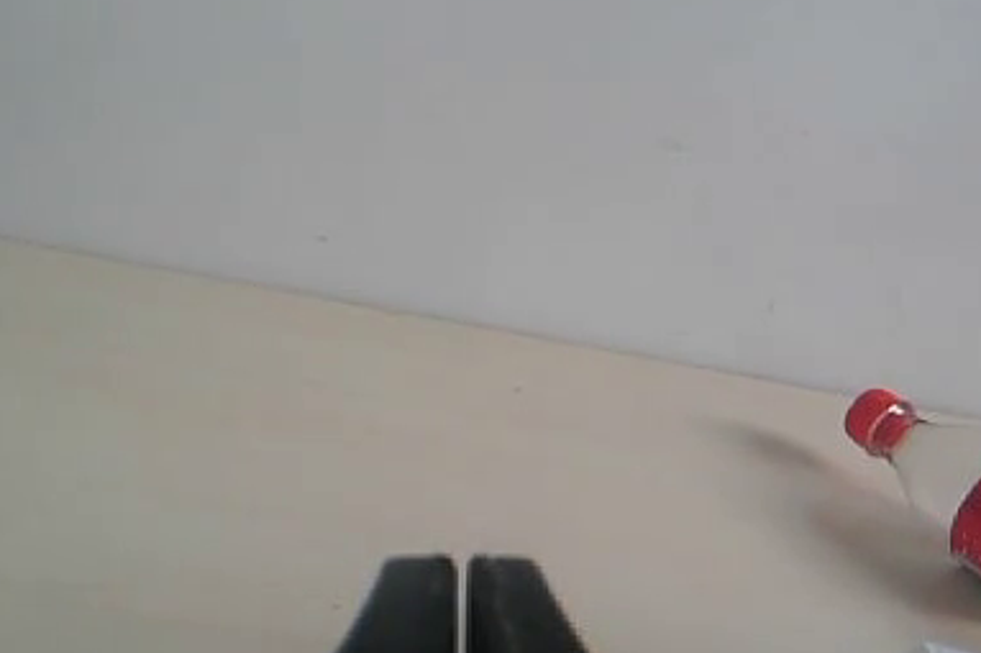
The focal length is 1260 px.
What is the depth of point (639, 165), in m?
0.665
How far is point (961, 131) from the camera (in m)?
0.661
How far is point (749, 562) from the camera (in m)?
0.547
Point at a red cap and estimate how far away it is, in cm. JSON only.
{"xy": [879, 418], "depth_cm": 61.5}
